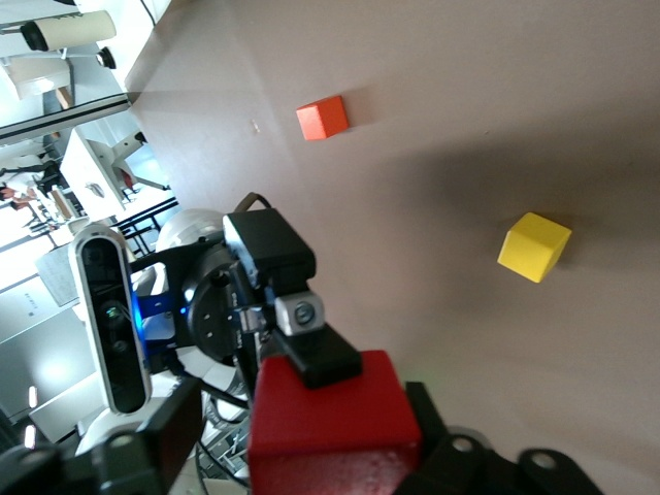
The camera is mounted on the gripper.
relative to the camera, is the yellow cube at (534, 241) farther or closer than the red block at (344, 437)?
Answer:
Farther
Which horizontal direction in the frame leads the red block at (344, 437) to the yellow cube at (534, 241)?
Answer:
Right
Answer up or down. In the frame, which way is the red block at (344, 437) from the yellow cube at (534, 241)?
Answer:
Down
